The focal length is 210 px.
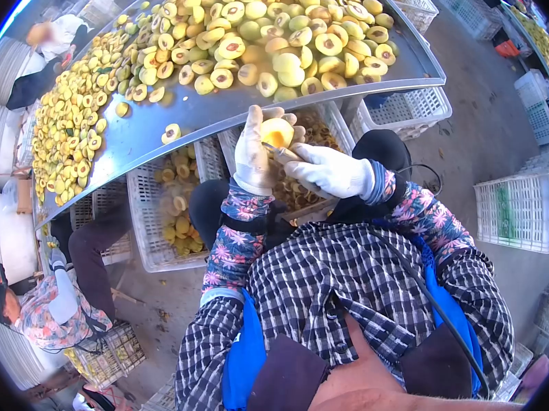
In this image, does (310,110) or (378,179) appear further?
(310,110)

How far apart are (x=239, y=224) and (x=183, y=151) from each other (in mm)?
650

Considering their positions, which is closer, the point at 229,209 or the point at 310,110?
the point at 229,209

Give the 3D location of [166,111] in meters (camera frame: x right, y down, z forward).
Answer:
(-0.314, -0.268, 0.511)

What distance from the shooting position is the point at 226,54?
403 mm

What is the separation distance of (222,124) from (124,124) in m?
0.428

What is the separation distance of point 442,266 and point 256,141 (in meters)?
0.328

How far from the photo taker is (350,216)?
1.540 feet

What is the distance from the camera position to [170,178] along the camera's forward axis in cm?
83.0

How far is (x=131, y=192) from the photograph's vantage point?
676mm

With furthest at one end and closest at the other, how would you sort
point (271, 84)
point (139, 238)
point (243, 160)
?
point (139, 238), point (271, 84), point (243, 160)

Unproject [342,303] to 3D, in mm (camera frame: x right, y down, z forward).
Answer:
(71, 104, 199)

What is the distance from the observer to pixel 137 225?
66.9 cm

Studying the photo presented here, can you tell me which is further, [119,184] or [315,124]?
[119,184]

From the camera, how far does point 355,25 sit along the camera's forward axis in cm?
34.4

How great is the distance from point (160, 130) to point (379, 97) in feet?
2.558

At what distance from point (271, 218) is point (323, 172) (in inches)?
5.55

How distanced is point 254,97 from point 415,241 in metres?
0.455

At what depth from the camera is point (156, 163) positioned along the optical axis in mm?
856

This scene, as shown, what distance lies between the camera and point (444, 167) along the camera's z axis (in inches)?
26.87

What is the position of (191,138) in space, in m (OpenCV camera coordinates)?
(-0.194, -0.154, 0.447)

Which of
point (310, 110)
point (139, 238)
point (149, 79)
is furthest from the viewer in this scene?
point (310, 110)

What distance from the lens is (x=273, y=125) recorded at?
29.4 centimetres
